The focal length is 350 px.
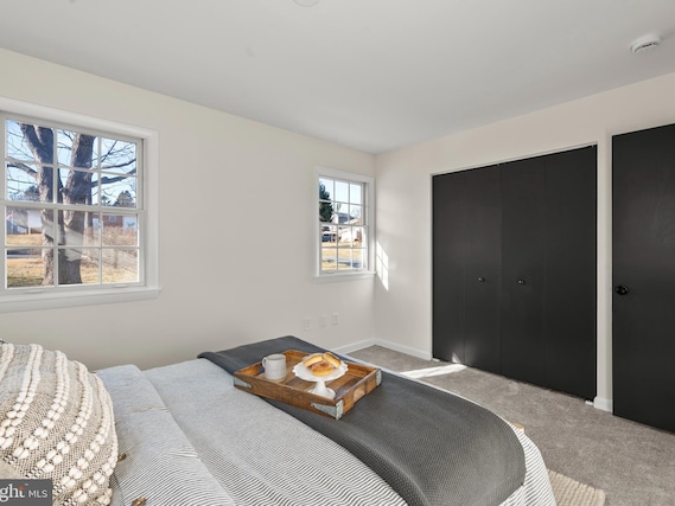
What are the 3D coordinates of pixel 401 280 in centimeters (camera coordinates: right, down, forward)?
(78, 33, 414)

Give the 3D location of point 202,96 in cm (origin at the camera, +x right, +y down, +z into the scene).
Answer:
(-107, -124, 278)

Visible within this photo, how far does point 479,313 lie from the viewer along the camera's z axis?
3.44m

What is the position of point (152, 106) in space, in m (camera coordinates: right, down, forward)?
(-1.42, -1.13, 2.72)

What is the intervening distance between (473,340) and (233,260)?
251 cm

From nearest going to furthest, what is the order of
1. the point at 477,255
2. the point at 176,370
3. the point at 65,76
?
1. the point at 176,370
2. the point at 65,76
3. the point at 477,255

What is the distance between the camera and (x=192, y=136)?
2919mm

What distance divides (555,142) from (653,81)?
69 centimetres

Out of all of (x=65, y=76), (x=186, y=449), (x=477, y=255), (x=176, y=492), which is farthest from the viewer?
(x=477, y=255)

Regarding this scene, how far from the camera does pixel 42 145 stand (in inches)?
94.9

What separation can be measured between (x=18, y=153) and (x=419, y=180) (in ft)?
11.2

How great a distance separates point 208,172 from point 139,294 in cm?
113

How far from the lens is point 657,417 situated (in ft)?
7.56

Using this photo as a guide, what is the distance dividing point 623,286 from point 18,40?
168 inches

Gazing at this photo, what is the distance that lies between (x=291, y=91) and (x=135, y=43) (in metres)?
1.02

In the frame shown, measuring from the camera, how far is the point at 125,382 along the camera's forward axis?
1.63 meters

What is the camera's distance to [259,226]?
3.35m

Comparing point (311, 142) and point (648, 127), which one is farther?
point (311, 142)

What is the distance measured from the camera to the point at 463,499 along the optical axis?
1.03 meters

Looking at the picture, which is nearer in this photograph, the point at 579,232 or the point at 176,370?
the point at 176,370

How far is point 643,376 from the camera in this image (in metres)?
2.37

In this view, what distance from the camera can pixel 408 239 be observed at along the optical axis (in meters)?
4.05

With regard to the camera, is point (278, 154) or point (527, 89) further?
point (278, 154)
